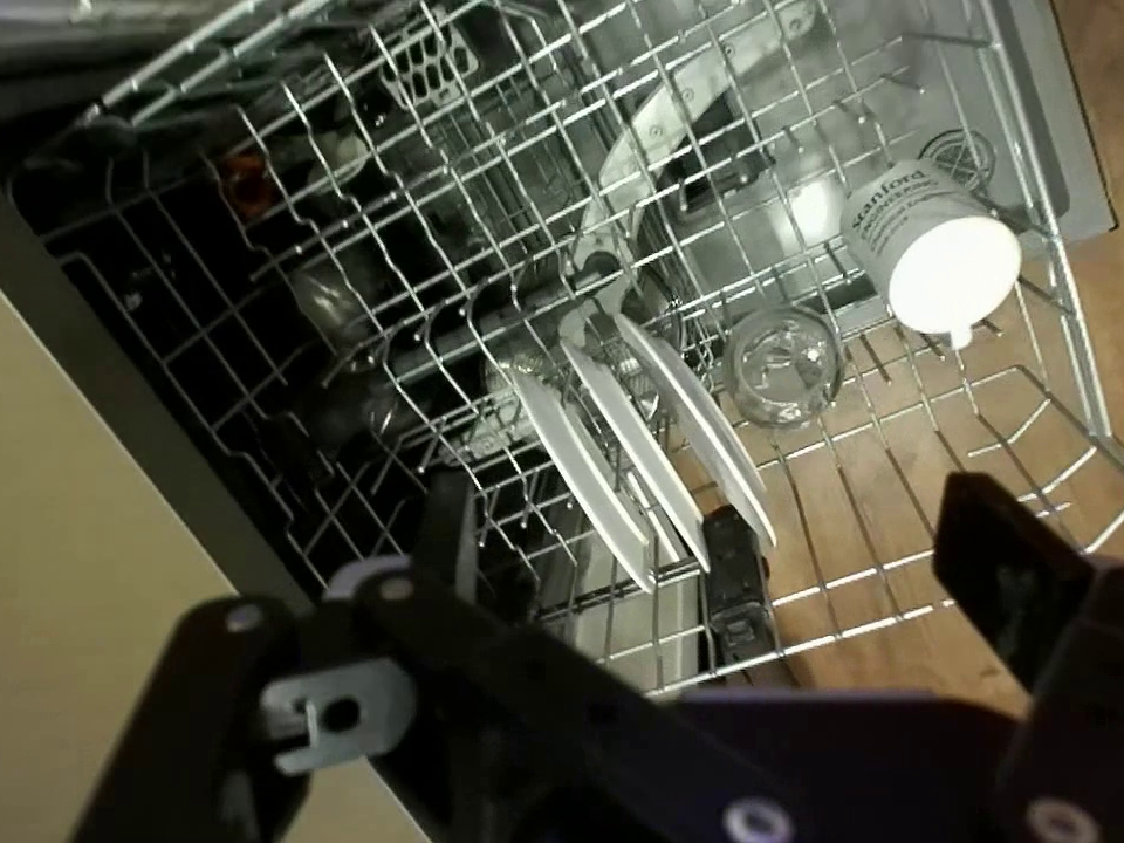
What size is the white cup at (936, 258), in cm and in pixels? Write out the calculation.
Physical span ≈ 12.0 cm
Opposite edges: (862, 186), (992, 311)
Span in the image = √((992 − 862)² + (311 − 186)²) = 180 px
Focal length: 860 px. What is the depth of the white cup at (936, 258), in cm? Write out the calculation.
Distance from the camera = focal length × physical span ÷ span in the image = 860 × 12.0 ÷ 180 = 57.3 cm
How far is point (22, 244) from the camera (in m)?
0.403
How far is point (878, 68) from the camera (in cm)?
59.8
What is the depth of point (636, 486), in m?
0.603
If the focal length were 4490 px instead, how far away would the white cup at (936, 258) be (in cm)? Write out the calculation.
Distance from the camera = focal length × physical span ÷ span in the image = 4490 × 12.0 ÷ 180 = 299.3 cm
